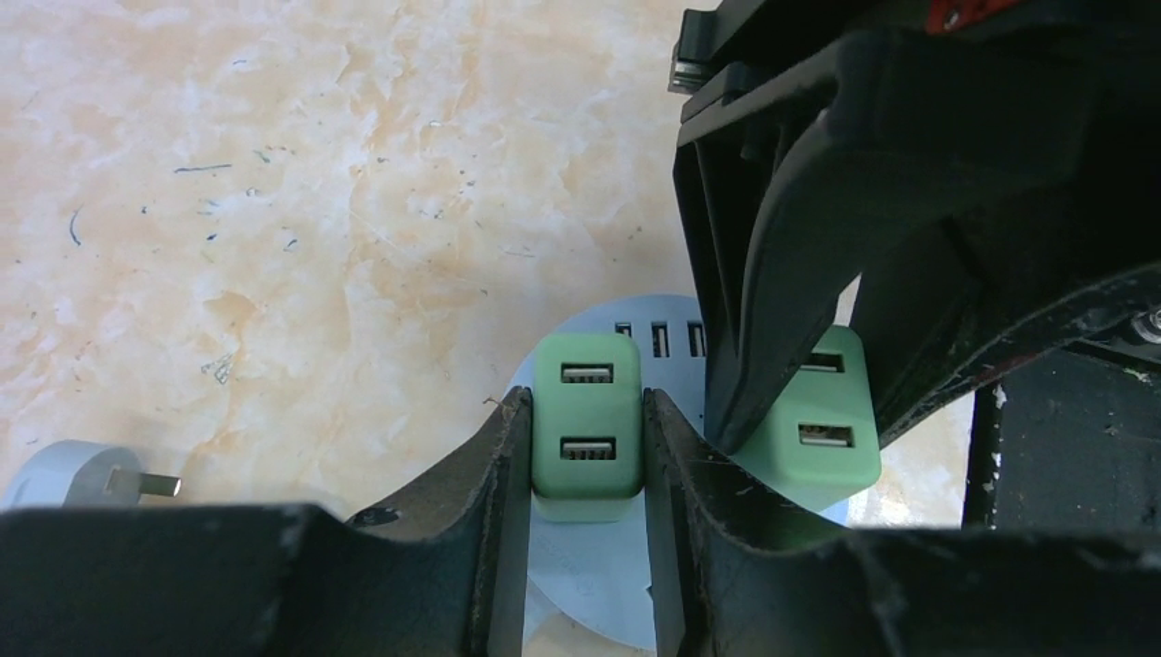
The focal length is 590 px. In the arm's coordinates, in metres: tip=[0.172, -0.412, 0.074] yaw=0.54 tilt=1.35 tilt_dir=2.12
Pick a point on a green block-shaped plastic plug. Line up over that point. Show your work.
Green block-shaped plastic plug: at (586, 379)
Where the gripper would land: (590, 405)
Gap right in the image: about 0.000 m
Gap up in the image: about 0.001 m
Image right, in the arm's axes = (cos(yaw), sin(yaw)) = (cos(0.54), sin(0.54)) = (0.858, 0.514)
Image up, in the arm's axes = (-sin(yaw), cos(yaw)) = (-0.514, 0.858)
Move = gap right * image right + gap up * image up = 0.000 * (0.858, 0.514) + 0.001 * (-0.514, 0.858) = (-0.001, 0.001) m
Target = tip + move = (0.172, -0.412) + (-0.001, 0.001) = (0.171, -0.411) m
Distance to move = sqrt((-0.001)^2 + 0.001^2) = 0.001 m
Lined up to begin with (within 0.02 m)? 0.001 < 0.02, so yes
